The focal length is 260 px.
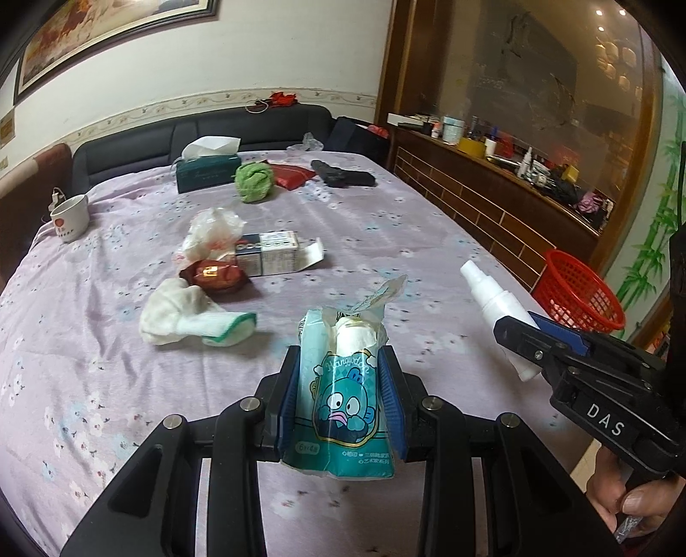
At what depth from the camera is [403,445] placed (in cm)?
6.2

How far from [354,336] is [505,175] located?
80.8cm

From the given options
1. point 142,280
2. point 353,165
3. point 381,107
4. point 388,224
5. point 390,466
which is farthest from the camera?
point 381,107

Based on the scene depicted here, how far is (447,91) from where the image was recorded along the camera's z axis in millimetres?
1048

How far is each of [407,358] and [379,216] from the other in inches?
10.79

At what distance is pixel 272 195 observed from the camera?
0.453 metres

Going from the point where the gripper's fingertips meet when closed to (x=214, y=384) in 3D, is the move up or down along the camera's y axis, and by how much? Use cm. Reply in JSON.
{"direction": "down", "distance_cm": 4.2}

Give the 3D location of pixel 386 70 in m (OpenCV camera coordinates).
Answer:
(0.269, -1.296, 1.177)

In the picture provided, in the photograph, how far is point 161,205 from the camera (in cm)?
39.6

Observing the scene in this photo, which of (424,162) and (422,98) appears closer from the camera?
(424,162)

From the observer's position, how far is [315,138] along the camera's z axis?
1350mm

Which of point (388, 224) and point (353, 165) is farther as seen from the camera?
point (353, 165)

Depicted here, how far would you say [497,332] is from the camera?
13.9cm

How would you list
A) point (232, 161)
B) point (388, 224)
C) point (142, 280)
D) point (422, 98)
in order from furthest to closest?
1. point (422, 98)
2. point (232, 161)
3. point (388, 224)
4. point (142, 280)

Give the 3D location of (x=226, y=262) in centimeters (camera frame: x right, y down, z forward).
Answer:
(-11.0, -2.3, 23.6)

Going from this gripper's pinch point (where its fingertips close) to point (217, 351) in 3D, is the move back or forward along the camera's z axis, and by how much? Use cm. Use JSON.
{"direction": "forward", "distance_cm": 7.1}

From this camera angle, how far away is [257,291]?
0.262 m

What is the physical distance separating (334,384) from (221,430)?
0.046 meters

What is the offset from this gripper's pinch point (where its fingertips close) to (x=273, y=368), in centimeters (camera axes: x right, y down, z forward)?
(-5.4, 3.1, 6.8)

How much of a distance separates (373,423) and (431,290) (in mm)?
236

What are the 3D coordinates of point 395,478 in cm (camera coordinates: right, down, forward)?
(3.6, 12.9, 13.9)

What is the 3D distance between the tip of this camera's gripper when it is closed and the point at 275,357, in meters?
0.096

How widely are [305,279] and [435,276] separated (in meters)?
0.161

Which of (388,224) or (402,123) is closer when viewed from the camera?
(388,224)

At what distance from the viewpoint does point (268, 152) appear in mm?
618

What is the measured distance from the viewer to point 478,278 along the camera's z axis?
0.169 m

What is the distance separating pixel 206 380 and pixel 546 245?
2.698 feet
